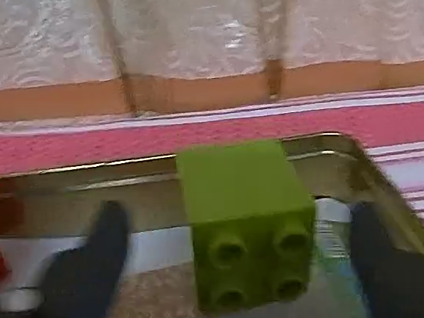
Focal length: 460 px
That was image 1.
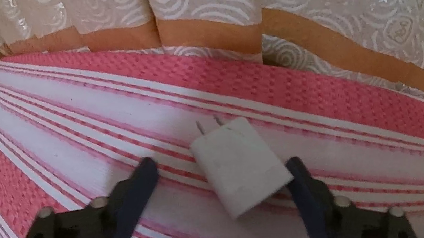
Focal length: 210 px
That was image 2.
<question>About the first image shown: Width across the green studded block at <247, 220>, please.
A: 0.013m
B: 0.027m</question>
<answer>B: 0.027m</answer>
